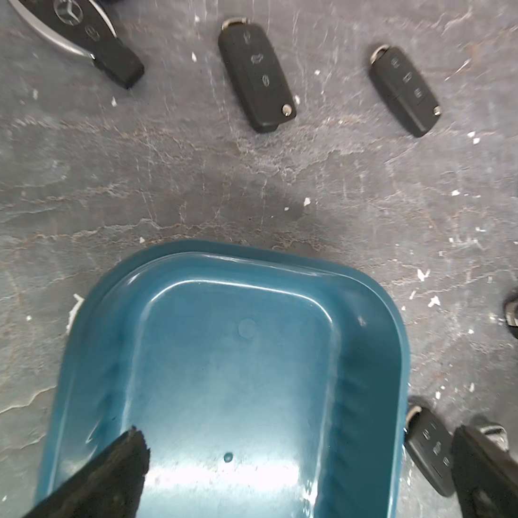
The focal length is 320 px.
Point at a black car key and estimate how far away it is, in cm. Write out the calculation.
Pixel: (402, 87)
Edge pixels: (376, 50), (430, 129)
Apparent size = √((430 - 376)² + (129 - 50)²) = 96 px
True size ≈ 7.0 cm
Distance from the camera = focal length × true size / apparent size = 320 × 7.0 / 96 = 23.3 cm
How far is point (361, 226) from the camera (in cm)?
24.3
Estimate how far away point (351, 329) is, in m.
0.223
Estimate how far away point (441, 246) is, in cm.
26.7
